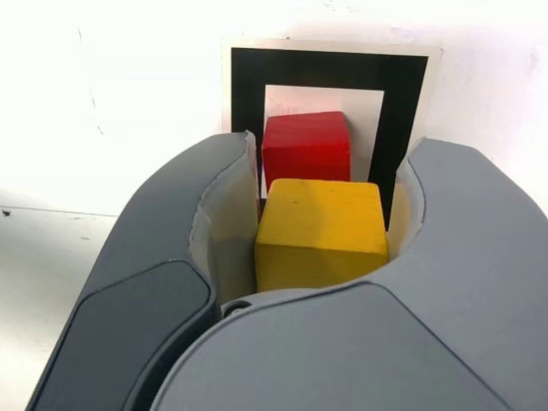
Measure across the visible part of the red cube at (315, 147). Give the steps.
Actual span ≈ 4.0 cm
Endpoints: (262, 154), (351, 144)
Apparent span = √((351 − 262)² + (154 − 144)²) = 90 px
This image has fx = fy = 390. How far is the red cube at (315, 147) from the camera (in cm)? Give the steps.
Distance = focal length × actual span / apparent span = 390 × 4.0 / 90 = 17.3 cm
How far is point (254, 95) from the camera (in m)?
0.20
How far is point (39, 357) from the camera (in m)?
0.33
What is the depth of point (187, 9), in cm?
18.8
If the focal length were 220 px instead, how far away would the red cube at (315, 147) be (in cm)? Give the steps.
Distance = focal length × actual span / apparent span = 220 × 4.0 / 90 = 9.8 cm
